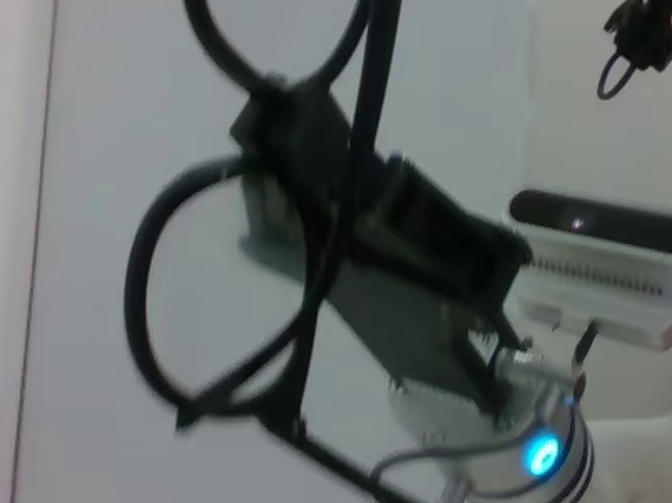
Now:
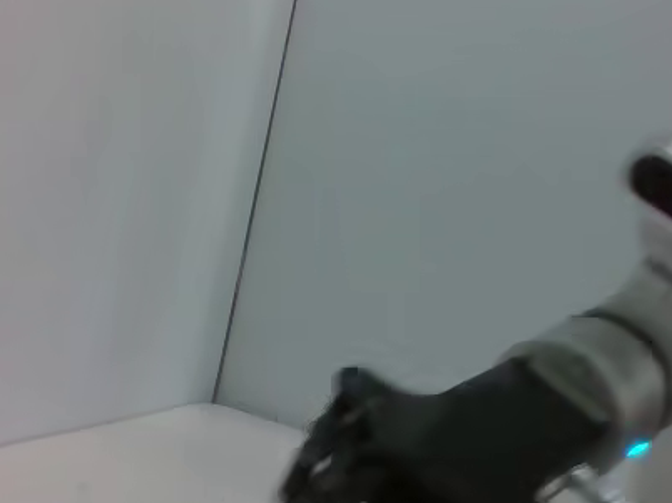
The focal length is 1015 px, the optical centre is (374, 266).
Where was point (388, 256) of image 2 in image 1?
[190, 484]
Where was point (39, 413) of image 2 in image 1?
out of view
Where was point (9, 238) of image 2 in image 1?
out of view
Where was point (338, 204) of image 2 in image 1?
[121, 433]
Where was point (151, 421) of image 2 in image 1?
out of view
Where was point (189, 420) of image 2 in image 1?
out of view
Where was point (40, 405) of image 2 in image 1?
out of view
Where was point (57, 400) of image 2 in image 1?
out of view
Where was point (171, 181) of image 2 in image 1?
out of view
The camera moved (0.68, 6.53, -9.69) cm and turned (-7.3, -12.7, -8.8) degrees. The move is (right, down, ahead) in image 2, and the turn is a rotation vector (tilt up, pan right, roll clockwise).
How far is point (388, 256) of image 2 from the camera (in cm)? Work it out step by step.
In image 1: (190, 484)
Lens distortion: small
Corrected for the turn = (190, 484) rotated by (7.3, 12.7, 8.8) degrees = (397, 336)
Parallax in y = 336 - 256 = 80 px
Pixels from centre = 336 - 266 = 70 px
Depth = (focal length × move down - pixels from centre × move ahead) / parallax = (1015 × 6.53 - 70 × (-9.69)) / 80 = (6627.95 - (-678.3)) / 80 = 7306.25 / 80 = 91.3 cm
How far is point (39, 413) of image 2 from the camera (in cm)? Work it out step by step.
In image 1: out of view, so can't triangulate
Depth ≈ 73.5 cm
